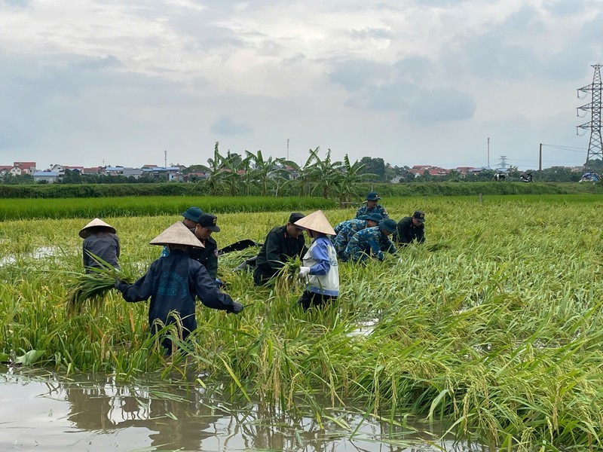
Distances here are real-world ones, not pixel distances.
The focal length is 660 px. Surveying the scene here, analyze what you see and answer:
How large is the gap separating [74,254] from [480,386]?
6.76 meters

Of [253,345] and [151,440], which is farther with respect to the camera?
[253,345]

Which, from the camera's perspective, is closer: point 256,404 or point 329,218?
point 256,404

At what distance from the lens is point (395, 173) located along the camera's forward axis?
78250mm

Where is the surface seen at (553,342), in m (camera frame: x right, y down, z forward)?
(1.95, 0.90, 5.14)

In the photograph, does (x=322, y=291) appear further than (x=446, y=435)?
Yes

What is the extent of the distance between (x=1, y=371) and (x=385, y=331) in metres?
2.68

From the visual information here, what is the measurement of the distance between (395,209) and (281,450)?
57.3 feet

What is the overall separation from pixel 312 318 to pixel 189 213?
4.54ft

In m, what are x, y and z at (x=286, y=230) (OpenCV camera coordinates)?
(-0.15, 0.04, 6.46)

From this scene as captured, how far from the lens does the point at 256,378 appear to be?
13.5 feet

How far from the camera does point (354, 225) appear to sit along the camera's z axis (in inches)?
344

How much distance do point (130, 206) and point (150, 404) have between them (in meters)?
17.0

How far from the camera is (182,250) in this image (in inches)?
181

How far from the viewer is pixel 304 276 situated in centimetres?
575

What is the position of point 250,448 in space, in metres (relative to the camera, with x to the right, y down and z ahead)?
(-0.25, 1.11, 3.31)

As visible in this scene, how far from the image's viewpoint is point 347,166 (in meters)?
27.4

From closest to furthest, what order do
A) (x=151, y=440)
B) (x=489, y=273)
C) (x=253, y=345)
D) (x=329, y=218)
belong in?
(x=151, y=440) < (x=253, y=345) < (x=489, y=273) < (x=329, y=218)

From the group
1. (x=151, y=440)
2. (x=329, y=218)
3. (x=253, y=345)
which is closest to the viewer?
(x=151, y=440)

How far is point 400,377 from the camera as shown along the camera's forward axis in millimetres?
3971

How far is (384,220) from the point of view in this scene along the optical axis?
8062mm

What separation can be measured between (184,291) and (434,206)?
16.8 meters

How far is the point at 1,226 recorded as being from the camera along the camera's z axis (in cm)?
1386
